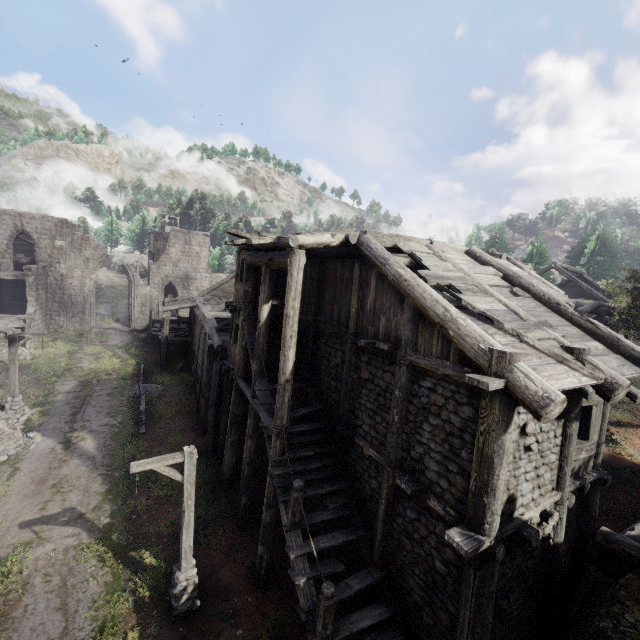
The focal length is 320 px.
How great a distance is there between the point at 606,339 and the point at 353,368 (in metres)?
6.56

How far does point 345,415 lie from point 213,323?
442 inches

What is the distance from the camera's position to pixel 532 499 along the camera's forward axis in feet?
21.7

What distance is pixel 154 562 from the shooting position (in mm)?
10344

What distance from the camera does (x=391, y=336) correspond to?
8469 mm

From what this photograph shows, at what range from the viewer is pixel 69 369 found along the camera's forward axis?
23.4 metres

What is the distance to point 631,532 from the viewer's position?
6566 mm

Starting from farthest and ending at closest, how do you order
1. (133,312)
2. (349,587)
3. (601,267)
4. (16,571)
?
(601,267) → (133,312) → (16,571) → (349,587)

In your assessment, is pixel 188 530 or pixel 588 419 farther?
pixel 188 530

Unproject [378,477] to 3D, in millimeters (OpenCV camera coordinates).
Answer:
(1562, 4207, 8547)

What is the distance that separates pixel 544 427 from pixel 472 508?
2351 mm

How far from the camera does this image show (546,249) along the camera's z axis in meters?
36.4

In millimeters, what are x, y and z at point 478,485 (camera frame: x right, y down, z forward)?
(2908, 3036, 5871)

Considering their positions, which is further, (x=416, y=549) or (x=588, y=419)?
(x=588, y=419)

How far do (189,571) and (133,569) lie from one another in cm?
266

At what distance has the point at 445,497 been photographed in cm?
671

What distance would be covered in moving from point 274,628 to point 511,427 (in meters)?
8.62

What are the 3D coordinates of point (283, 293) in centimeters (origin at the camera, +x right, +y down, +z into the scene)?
(-157, -114, 1379)

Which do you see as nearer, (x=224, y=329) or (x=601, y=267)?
(x=224, y=329)

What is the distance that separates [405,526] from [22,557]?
11.8 m

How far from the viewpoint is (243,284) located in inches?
510

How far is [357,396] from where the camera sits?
31.7 feet

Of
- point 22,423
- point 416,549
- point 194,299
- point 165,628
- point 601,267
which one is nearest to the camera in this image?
point 416,549
